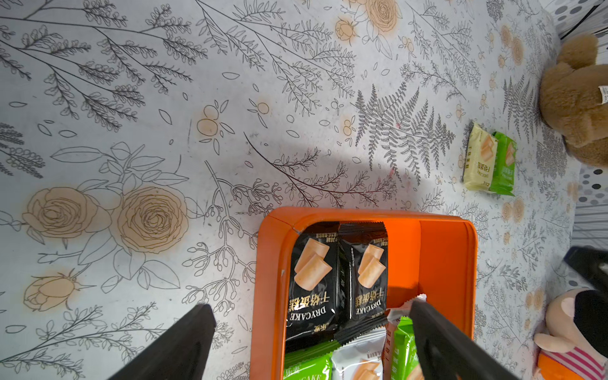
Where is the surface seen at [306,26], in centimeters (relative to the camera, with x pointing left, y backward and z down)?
(0.0, -17.6, -12.8)

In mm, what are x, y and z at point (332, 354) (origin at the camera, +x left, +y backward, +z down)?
(-19, -157, 113)

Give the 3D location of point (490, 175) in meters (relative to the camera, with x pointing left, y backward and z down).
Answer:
(-0.246, -0.284, -0.019)

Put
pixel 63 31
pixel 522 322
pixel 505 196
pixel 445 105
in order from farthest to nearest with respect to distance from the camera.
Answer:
1. pixel 522 322
2. pixel 505 196
3. pixel 445 105
4. pixel 63 31

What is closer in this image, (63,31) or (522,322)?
(63,31)

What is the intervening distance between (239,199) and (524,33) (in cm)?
51.1

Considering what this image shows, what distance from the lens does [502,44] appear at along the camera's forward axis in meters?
0.317

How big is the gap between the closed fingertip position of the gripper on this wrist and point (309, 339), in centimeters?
7.3

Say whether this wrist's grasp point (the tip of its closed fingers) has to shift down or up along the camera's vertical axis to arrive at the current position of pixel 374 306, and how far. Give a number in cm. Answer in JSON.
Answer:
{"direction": "down", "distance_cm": 3.8}

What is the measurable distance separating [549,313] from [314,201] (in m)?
0.550

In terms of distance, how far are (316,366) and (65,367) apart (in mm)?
146

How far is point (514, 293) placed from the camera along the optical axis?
351 millimetres

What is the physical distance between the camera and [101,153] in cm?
12.2

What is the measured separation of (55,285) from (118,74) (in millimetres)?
115

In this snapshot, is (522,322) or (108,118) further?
(522,322)

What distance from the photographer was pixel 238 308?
0.158 meters

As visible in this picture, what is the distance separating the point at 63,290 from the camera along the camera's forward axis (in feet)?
0.381

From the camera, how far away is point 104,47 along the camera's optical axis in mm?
121

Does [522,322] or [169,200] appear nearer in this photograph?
[169,200]

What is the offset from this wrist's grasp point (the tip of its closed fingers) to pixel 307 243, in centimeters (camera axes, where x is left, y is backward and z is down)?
(0.0, -5.0, -1.7)

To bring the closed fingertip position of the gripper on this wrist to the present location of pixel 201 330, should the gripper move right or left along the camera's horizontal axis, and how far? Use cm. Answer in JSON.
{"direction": "left", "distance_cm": 4.2}

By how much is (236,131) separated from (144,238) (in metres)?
0.087

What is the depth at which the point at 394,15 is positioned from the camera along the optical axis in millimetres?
220

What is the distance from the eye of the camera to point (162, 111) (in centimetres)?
13.5

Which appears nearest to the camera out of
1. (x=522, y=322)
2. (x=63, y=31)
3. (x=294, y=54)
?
(x=63, y=31)

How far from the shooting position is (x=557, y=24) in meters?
0.404

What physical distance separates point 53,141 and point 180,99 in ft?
0.219
